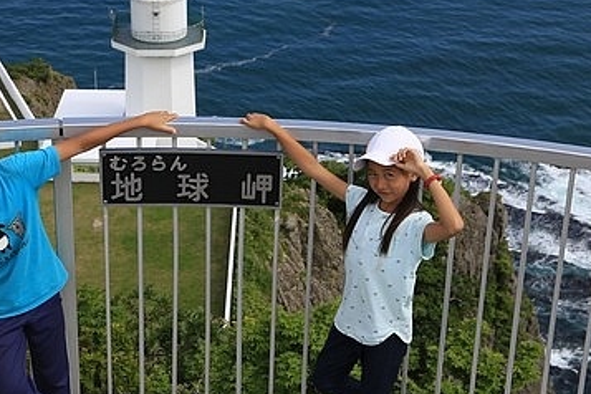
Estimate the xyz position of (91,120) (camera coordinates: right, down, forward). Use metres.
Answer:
(-0.83, -0.31, 4.33)

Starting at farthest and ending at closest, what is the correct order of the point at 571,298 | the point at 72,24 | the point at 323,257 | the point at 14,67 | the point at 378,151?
the point at 72,24 > the point at 14,67 > the point at 571,298 > the point at 323,257 > the point at 378,151

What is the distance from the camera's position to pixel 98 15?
167ft

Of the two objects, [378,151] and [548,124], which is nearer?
[378,151]

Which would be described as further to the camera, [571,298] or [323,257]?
[571,298]

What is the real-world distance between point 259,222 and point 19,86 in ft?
60.3

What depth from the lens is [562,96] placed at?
1677 inches

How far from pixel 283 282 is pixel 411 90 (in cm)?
2220

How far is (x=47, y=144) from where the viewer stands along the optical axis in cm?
447

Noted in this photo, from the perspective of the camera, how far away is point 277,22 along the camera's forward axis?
164 ft

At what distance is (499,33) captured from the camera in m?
49.0

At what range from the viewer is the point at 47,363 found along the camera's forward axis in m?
4.51

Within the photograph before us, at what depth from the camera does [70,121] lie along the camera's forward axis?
4.29 meters

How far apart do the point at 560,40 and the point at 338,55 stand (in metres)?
9.68

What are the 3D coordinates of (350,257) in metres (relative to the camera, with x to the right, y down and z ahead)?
(0.21, 0.24, 4.26)

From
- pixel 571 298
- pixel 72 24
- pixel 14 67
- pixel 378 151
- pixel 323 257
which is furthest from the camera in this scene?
pixel 72 24

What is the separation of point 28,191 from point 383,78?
40834mm

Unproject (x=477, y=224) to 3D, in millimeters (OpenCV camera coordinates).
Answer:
(4506, 676, 27347)

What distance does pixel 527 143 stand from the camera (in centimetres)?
438

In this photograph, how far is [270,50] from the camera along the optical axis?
4710 cm

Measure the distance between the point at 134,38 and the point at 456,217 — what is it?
91.1ft

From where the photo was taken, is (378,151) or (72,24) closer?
(378,151)

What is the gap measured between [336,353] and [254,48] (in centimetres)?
4341
